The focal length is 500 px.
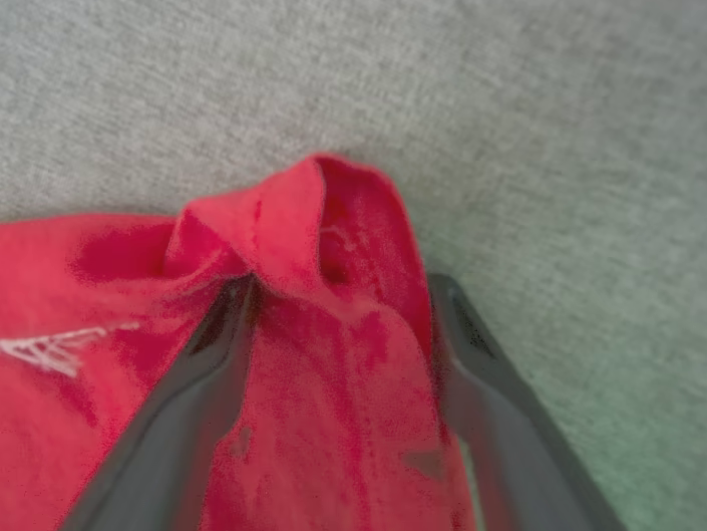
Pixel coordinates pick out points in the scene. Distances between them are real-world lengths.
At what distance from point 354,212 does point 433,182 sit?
0.015 metres

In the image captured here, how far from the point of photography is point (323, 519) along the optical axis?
0.102 m

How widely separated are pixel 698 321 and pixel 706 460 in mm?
28

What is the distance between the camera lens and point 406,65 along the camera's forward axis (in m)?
0.084

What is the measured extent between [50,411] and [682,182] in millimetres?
134

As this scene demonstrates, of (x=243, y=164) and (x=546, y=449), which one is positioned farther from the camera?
(x=243, y=164)

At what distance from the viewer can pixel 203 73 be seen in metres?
0.088

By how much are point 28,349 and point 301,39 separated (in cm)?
8.7

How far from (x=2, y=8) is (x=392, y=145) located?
0.081 meters

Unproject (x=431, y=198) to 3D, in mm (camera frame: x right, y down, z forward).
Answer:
(14, -12, 88)

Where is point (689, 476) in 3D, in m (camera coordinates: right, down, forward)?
(0.064, 0.040, 0.094)

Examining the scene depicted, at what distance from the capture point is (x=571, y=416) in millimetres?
94

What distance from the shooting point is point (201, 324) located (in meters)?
0.087

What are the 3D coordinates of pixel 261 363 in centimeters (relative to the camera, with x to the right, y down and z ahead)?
(-1.9, 2.0, 9.9)

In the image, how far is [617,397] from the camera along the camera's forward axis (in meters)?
0.092

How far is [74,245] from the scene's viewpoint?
95 millimetres

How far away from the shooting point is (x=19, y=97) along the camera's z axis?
0.307 ft

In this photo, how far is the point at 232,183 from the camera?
9.2 cm

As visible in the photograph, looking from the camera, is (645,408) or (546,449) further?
(645,408)

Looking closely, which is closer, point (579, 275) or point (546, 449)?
point (546, 449)

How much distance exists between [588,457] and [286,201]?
2.96 inches
